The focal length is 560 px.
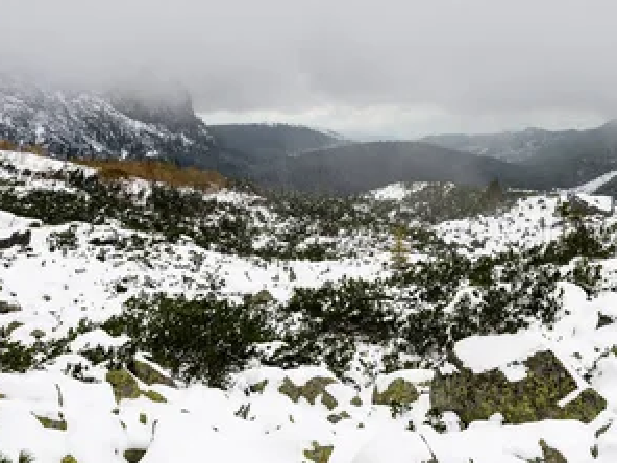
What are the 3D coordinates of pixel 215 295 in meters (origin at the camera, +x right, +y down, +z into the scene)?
(-4.80, 3.39, 33.06)

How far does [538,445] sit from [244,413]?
6600 mm

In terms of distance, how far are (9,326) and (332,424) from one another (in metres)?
15.7

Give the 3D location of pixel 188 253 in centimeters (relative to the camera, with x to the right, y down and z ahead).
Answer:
(-842, 143, 4421)

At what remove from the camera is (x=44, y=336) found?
23443 millimetres

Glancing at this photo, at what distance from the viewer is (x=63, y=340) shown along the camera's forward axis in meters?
22.1

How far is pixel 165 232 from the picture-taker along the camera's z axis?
5433 centimetres

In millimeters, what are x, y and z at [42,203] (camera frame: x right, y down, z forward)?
(-24983, -3105, 59936)

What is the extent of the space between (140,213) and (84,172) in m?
20.0

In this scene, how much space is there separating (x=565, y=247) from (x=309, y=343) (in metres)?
23.6

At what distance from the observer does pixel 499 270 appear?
109 ft

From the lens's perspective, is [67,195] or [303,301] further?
[67,195]

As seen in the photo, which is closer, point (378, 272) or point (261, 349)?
point (261, 349)

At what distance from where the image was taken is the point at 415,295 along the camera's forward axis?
3075 centimetres

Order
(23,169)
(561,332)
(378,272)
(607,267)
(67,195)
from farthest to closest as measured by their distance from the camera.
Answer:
(23,169), (67,195), (378,272), (607,267), (561,332)

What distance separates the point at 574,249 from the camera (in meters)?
36.0

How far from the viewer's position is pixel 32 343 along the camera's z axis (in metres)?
22.7

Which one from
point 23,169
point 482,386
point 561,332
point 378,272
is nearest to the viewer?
point 482,386

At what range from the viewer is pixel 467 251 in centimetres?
5913

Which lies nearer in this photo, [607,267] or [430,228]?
[607,267]

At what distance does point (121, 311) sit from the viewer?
27.6 meters

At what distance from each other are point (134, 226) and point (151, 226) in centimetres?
169

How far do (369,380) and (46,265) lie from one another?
22457 millimetres
